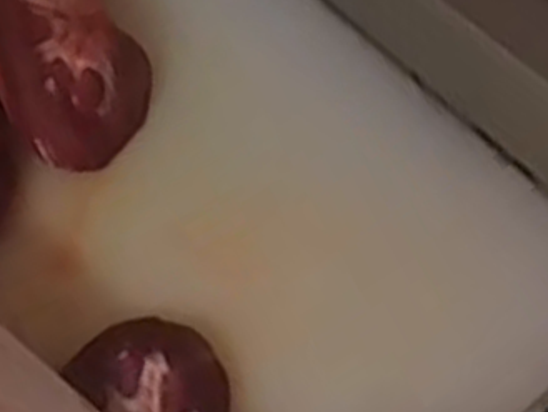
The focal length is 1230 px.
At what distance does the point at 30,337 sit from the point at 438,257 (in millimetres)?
181

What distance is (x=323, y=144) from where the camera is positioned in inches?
22.41

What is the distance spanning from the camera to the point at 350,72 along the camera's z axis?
582 mm

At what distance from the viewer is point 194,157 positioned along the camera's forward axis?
55.7cm

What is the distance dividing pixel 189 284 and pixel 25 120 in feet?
0.338

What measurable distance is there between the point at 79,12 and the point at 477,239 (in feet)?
0.671

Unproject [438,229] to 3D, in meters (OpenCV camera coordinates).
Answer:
(0.073, 0.011, 0.553)

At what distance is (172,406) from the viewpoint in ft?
1.574

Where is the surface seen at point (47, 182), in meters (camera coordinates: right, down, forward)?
(-0.100, -0.011, 0.537)

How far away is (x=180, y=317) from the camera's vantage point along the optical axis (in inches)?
20.35

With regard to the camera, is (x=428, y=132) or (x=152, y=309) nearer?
(x=152, y=309)

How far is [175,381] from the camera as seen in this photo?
0.487m

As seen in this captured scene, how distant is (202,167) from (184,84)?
0.138 feet

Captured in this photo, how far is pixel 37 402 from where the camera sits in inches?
18.59

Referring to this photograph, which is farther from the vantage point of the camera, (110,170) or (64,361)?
(110,170)

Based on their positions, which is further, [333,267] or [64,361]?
[333,267]

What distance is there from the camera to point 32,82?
21.26 inches

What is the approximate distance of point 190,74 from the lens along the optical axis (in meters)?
0.573

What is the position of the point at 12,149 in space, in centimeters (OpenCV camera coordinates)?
(-11.6, -2.5, 53.8)

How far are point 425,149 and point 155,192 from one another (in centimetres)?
12.5

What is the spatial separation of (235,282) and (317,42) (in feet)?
0.421
